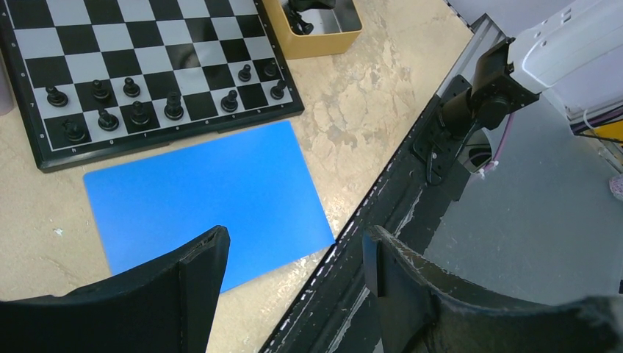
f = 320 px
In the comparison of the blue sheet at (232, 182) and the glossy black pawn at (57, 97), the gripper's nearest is the blue sheet.
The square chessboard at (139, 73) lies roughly 29.6 centimeters from the fingertips.
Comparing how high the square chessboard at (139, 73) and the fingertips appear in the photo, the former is higher.
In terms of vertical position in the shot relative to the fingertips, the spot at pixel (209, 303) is further down.
